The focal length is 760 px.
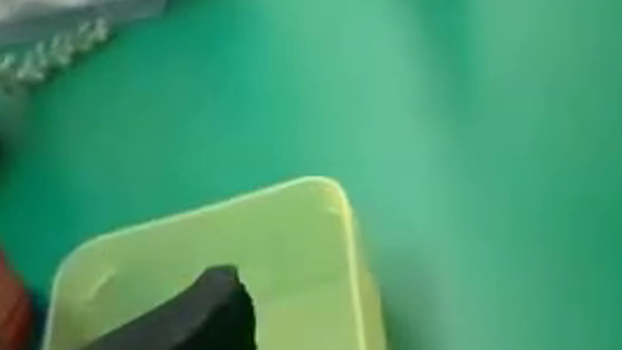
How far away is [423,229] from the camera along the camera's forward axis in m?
0.367

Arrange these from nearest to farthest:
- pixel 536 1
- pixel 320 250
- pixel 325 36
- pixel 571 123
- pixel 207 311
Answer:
pixel 207 311 → pixel 320 250 → pixel 571 123 → pixel 536 1 → pixel 325 36

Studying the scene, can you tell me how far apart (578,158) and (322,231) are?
13.2 centimetres

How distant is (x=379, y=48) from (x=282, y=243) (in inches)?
6.70

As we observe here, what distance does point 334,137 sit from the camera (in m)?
0.427

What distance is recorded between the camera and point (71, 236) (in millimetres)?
448

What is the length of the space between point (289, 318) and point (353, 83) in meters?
0.155

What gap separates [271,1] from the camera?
1.735 ft

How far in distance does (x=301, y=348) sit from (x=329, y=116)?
0.476 feet

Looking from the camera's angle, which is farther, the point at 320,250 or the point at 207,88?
the point at 207,88

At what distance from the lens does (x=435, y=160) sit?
39.1cm

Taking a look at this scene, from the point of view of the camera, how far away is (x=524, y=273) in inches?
13.07

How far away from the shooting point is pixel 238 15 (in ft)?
1.742

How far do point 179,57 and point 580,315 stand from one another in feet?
1.053

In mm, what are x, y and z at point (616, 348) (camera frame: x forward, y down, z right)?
(296, 71, 125)

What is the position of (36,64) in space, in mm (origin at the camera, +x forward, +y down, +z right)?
(549, -75, -184)

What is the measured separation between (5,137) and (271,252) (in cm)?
26.2

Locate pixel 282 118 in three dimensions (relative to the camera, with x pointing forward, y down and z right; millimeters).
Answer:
(451, -33, -15)

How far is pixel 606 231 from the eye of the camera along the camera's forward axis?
0.331 metres

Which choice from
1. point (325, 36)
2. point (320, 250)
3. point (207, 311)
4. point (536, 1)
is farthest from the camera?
point (325, 36)

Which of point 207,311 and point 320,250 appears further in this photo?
point 320,250

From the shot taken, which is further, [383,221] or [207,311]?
[383,221]

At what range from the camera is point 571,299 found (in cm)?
31.7
